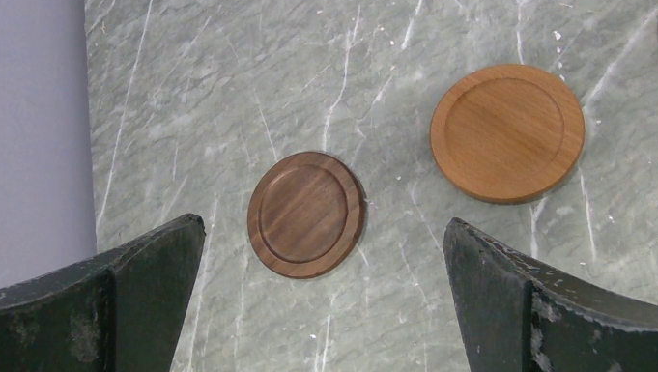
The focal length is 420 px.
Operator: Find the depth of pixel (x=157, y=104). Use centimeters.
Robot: About 38.8 cm.
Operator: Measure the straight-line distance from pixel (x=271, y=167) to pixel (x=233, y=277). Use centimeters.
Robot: About 8.7 cm.
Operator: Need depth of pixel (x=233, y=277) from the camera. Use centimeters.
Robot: About 31.2 cm.
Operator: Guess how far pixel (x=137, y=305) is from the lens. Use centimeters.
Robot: About 10.3 cm.
